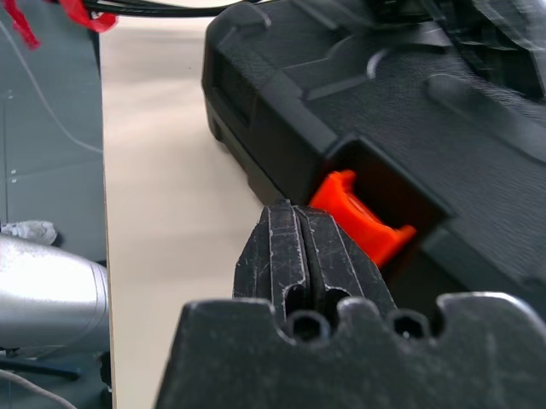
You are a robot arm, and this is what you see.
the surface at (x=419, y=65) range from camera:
13.8 cm.
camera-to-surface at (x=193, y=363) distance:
5.0 cm.
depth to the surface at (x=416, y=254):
9.9 cm.
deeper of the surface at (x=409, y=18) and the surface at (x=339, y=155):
The surface at (x=409, y=18).
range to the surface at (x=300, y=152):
11.8 cm.
